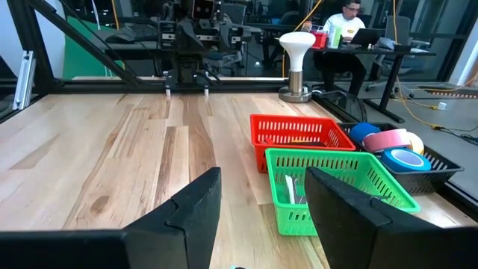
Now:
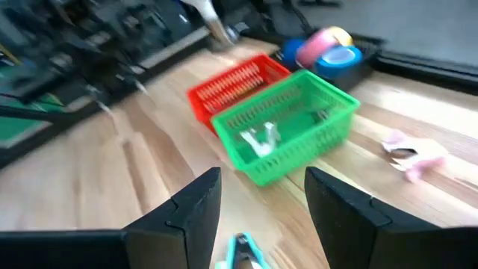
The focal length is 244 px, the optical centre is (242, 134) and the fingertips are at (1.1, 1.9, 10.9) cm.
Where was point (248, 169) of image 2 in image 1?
[281, 208]
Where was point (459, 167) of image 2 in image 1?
out of view
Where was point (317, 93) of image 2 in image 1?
[371, 178]
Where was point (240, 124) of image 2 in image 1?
[287, 167]
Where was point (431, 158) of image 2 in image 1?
out of view
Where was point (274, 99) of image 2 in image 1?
[328, 162]
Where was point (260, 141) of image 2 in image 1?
[298, 193]
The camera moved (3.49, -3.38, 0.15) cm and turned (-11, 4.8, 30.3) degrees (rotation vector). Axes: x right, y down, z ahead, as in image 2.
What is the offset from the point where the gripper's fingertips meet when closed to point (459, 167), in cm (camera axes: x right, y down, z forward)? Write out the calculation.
Match in image 1: out of view, so can't triangulate
Depth: about 23.3 cm
Right of the camera: about 21.0 cm
Down from the camera: about 3.2 cm
From the fingertips = (right, down, depth) - fingertips = (21.0, 3.2, 23.3) - (1.1, 1.9, 10.9) = (19.9, 1.3, 12.4) cm
Would closing now pinch that exact spot? no
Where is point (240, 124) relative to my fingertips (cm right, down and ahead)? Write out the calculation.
Match in image 1: (287, 167)
Lens distortion: small
Corrected for the turn = (287, 167) rotated by (11, -4.8, -30.3) degrees = (265, 100)
Disparity in x = 265 - 240 = 25 px
Pixels from centre = 265 - 242 = 23 px
Depth = (focal length * move right - pixels from centre * move ahead) / disparity = (244 * 3.49 - 23 * 0.15) / 25 = (851.56 - 3.45) / 25 = 848.11 / 25 = 33.9 cm
Right of the camera = (x - centre x) * depth / focal length = (240 - 242) * 33.9 / 244 = -0.3 cm
Down from the camera = (y - centre y) * depth / focal length = (124 - 134) * 33.9 / 244 = -1.4 cm
From the fingertips = (right, down, depth) - fingertips = (-0.3, -1.4, 33.9) - (1.1, 1.9, 10.9) = (-1.4, -3.3, 23.0) cm
Would closing now pinch that exact spot? no
